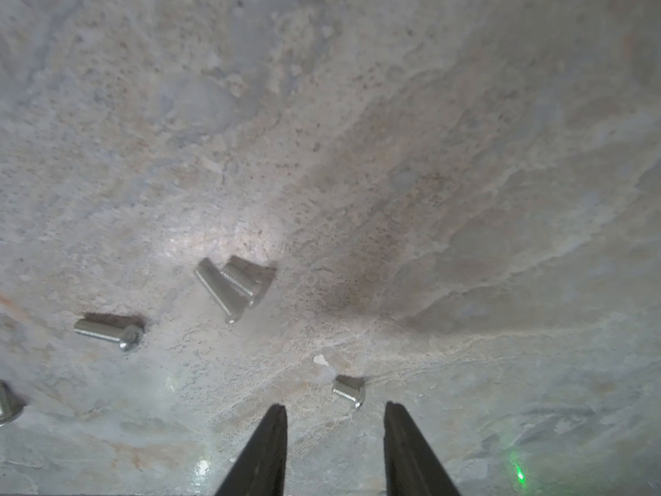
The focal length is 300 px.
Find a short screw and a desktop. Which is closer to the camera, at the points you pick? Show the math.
Short screw: at (349, 390), depth: about 12.5 cm
Desktop: at (452, 161), depth: about 8.7 cm
Compare the depths: 8.7 < 12.5
Closer to the camera: desktop
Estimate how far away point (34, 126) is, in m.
0.085
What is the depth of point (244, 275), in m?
0.101
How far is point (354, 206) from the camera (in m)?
0.094
